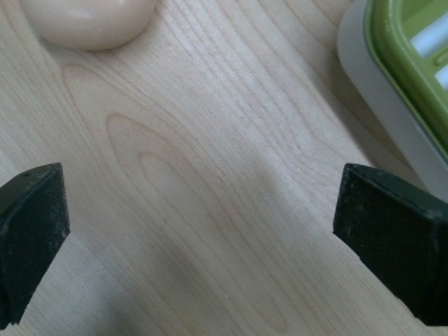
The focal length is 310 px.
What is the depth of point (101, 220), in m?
0.134
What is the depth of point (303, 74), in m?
0.131
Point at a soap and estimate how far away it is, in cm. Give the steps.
Location: (87, 20)
Opposite edges: (32, 25), (146, 25)
Size in pixels = 146 - 32 = 114 px
Physical size ≈ 4.3 cm
Distance from the camera = focal length × physical size / size in pixels = 310 × 4.3 / 114 = 11.7 cm
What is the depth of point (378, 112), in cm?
11.9
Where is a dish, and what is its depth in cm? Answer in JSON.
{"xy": [430, 77], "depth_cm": 9.6}
